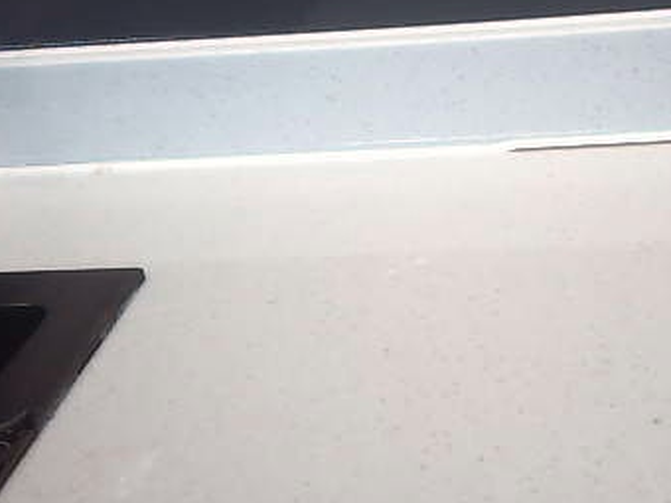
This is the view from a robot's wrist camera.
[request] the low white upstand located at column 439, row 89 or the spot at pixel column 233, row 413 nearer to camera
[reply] spot at pixel column 233, row 413
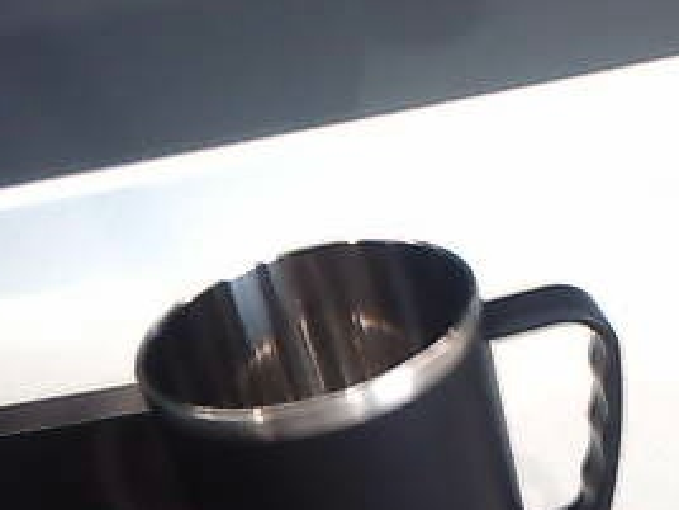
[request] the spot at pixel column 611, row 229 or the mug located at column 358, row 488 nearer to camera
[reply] mug located at column 358, row 488
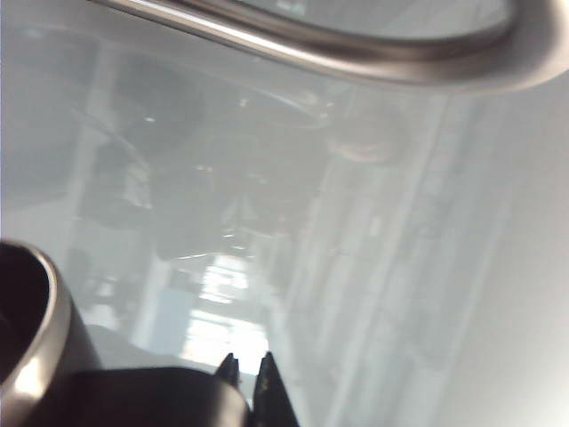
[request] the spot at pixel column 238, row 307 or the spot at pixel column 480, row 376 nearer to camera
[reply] spot at pixel column 238, row 307
